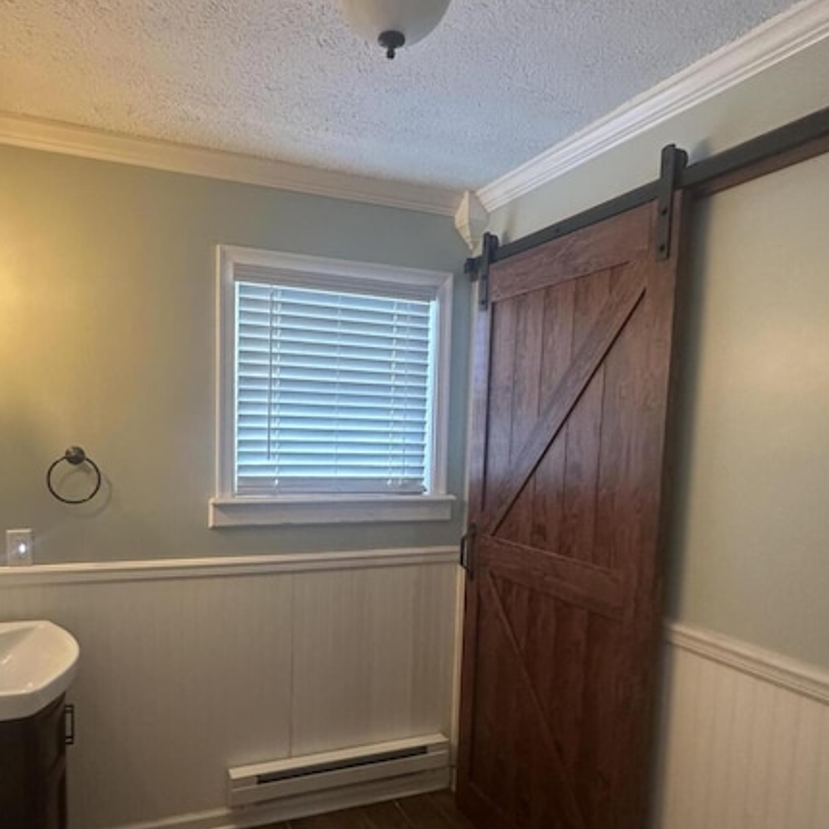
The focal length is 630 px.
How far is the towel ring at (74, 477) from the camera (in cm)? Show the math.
Edge pixels: (75, 446), (75, 507)
True size ≈ 20.1 cm
Apparent size = 507 − 446 = 61 px
Distance = focal length × true size ÷ apparent size = 630 × 20.1 ÷ 61 = 207.6 cm
